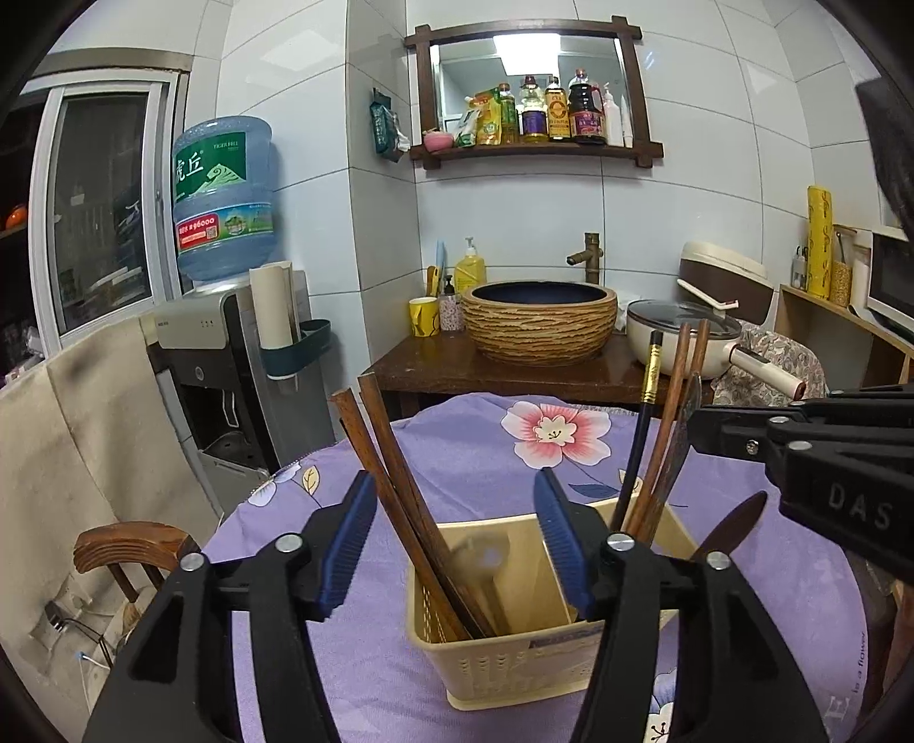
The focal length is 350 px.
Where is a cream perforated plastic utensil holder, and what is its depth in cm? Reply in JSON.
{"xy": [547, 659], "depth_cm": 12.9}
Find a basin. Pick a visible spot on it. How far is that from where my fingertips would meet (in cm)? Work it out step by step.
Where the fingertips would meet: pixel (455, 475), depth ~ 13.1 cm
Basin: pixel (531, 323), depth ~ 68.1 cm
Ahead = object depth - fingertip depth = 68.1 - 13.1 = 55.0 cm
Right of the fingertips ~ 14.9 cm
Down from the fingertips ~ -15.6 cm
Distance = sqrt(ahead**2 + right**2 + down**2) = sqrt(55.0**2 + 14.9**2 + (-15.6)**2) = 59.1 cm
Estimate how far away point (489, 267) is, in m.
1.076
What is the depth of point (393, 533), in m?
0.352
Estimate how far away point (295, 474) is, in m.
0.441
